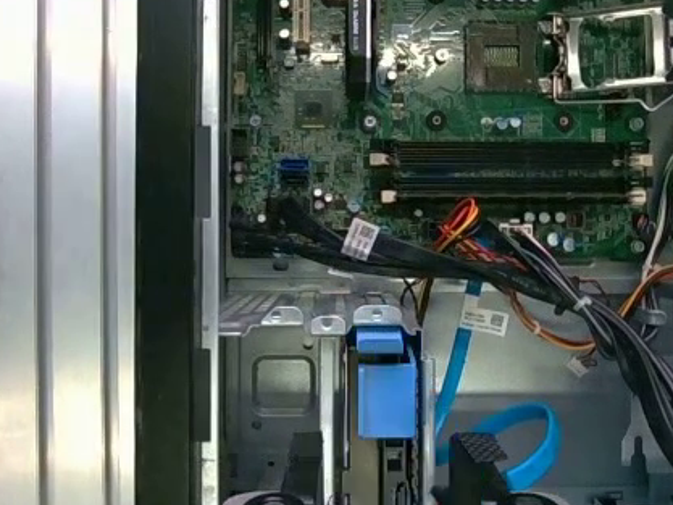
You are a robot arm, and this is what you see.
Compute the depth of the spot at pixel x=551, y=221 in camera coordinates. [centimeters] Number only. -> 36.5
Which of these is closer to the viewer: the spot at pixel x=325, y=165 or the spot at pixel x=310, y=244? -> spot at pixel x=310, y=244
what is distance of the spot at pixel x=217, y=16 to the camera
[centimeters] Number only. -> 22.0
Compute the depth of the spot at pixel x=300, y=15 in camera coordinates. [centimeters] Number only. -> 35.6
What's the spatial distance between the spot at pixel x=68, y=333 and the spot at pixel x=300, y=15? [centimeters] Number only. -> 23.5
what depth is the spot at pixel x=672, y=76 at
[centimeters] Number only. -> 34.7
